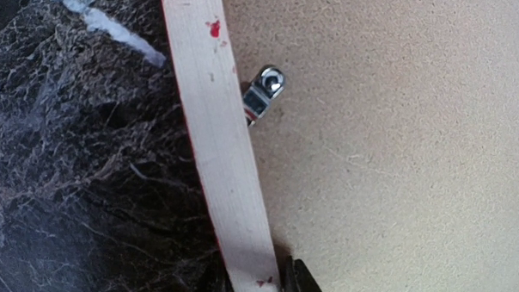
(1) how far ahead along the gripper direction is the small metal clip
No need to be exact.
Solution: About 1 inch.
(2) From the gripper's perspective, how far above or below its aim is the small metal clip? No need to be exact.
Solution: 2 inches up.
